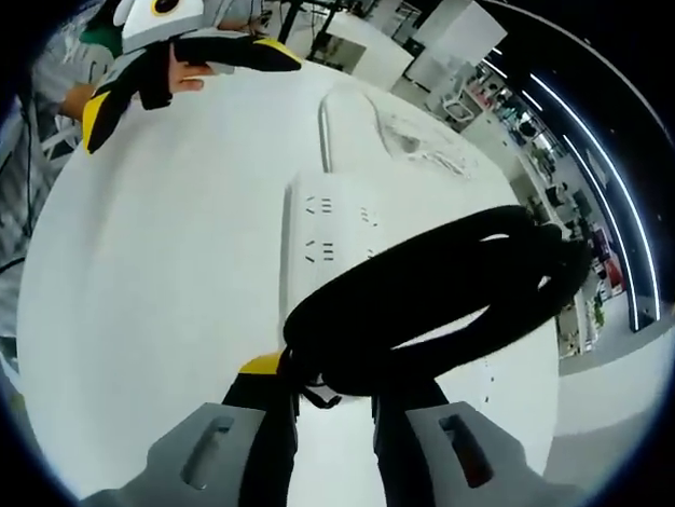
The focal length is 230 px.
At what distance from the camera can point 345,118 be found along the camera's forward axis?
1.124ft

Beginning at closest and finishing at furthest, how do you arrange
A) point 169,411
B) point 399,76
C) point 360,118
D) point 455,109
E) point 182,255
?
1. point 169,411
2. point 182,255
3. point 360,118
4. point 399,76
5. point 455,109

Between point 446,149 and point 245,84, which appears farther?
point 446,149

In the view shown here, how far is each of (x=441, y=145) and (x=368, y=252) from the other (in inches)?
12.36

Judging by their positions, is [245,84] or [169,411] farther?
[245,84]

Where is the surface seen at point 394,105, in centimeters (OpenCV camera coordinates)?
(14.1, -36.7, 46.6)

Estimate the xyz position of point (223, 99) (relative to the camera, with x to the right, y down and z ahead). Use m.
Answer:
(-0.168, -0.230, 0.252)

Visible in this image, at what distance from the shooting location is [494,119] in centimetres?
203.0

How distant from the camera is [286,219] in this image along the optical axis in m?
0.217

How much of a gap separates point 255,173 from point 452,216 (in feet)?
1.029

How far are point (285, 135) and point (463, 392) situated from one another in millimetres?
407

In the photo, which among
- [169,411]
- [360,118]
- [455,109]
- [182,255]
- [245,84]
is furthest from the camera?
[455,109]

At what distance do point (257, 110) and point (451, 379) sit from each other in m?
0.440

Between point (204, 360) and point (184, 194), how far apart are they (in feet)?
0.499

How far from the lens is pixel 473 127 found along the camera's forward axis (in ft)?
6.713

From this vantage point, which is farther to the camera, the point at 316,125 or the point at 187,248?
the point at 316,125

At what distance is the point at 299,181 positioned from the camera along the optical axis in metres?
0.215

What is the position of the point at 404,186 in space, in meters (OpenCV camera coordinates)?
(0.102, -0.102, 0.324)

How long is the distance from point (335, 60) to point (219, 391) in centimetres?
242.4

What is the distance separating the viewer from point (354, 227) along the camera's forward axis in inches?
8.06

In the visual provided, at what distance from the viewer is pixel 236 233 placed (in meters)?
0.190

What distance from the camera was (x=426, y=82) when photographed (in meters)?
3.016

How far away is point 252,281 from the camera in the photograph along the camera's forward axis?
180 millimetres
